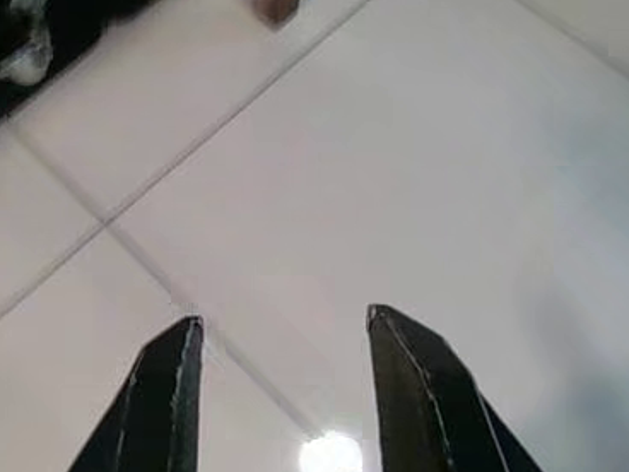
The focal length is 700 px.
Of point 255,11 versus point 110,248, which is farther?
point 255,11

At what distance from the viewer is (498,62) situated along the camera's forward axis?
87.2cm

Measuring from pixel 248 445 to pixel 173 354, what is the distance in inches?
24.25

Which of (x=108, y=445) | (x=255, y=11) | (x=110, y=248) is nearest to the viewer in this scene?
(x=108, y=445)

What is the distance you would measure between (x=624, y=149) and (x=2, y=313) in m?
0.741

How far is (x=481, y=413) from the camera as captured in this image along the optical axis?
0.085 metres

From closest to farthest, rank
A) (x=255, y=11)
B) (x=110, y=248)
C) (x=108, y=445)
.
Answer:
(x=108, y=445) < (x=110, y=248) < (x=255, y=11)

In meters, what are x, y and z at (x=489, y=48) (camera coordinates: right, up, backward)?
(0.210, 0.228, -0.876)

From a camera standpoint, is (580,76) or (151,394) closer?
(151,394)

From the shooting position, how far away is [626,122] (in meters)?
0.874

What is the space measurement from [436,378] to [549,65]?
866 millimetres

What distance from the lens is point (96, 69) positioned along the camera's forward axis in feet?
2.725

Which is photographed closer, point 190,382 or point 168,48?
point 190,382

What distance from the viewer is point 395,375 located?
0.099 meters

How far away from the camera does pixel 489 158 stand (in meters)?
0.832

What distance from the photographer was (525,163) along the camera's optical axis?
837mm

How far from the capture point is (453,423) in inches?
3.23

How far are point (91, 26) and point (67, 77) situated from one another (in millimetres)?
70

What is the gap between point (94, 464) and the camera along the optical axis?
7.5cm

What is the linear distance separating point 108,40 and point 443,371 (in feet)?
2.786

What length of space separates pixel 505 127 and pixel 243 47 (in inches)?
12.89

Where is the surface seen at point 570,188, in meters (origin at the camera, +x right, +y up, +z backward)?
(0.290, 0.053, -0.834)

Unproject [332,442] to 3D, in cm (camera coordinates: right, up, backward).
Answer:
(1.6, -20.4, -68.4)
